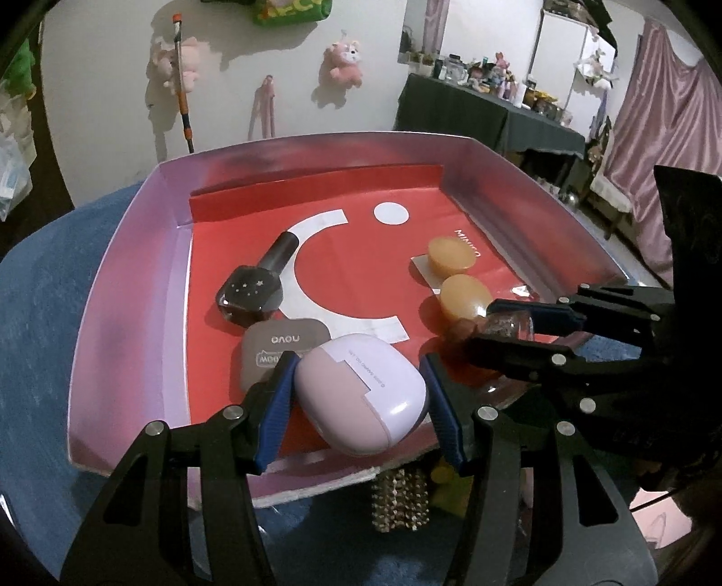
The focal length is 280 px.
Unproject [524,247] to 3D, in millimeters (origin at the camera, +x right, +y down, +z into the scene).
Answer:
(158, -39, 231)

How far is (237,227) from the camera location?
22.1cm

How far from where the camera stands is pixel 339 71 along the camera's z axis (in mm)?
977

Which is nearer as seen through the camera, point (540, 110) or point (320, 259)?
point (320, 259)

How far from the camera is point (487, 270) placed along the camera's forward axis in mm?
215

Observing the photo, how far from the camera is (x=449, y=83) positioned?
1087mm

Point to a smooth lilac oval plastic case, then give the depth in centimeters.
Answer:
(361, 397), 8.6 centimeters

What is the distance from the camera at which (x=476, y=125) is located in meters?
1.005

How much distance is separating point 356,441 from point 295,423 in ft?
0.191

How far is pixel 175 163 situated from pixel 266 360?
6.97 inches

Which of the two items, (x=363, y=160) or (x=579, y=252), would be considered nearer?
(x=579, y=252)

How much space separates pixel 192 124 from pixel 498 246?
4.196 ft

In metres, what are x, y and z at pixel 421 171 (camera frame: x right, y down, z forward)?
(0.066, -0.122, 0.269)

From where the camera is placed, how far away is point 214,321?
163 mm

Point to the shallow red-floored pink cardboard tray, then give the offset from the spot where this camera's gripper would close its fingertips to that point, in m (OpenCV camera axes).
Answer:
(131, 316), offset (-0.126, -0.019, -0.014)

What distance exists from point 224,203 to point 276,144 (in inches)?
2.66

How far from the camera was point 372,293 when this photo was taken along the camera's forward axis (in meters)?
0.192

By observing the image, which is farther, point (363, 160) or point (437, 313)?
point (363, 160)

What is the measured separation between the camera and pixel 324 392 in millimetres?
90
